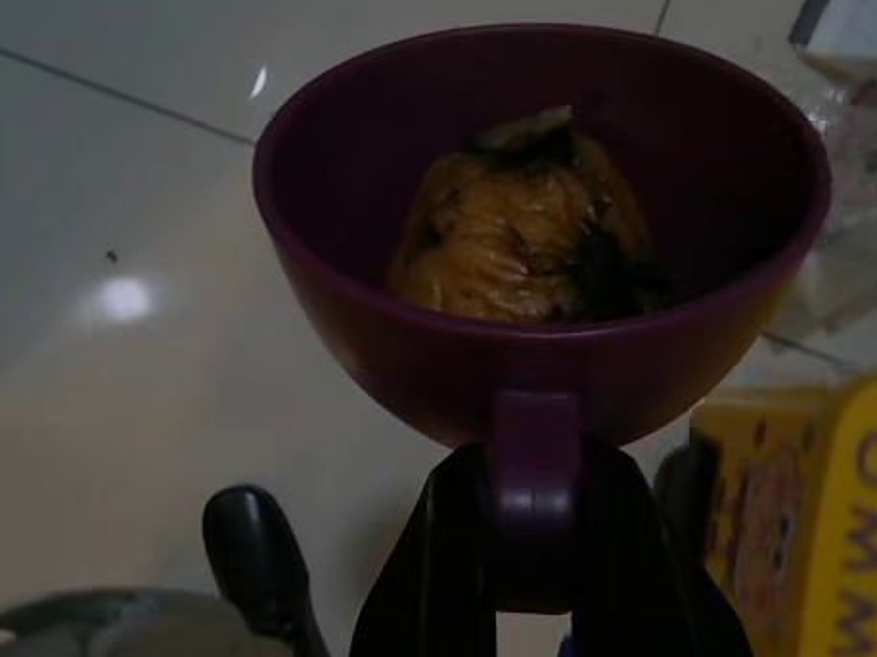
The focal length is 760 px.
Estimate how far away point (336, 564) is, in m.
0.632
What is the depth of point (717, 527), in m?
0.498
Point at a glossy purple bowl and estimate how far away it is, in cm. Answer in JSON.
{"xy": [435, 87], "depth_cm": 15.9}
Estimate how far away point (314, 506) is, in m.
0.633
